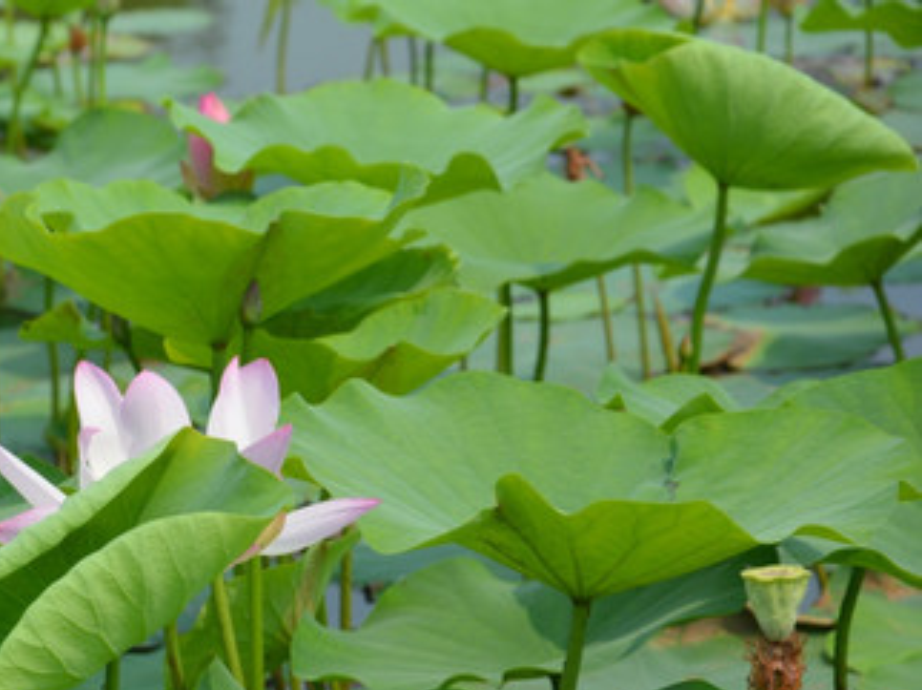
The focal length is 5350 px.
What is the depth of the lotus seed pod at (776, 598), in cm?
349.6
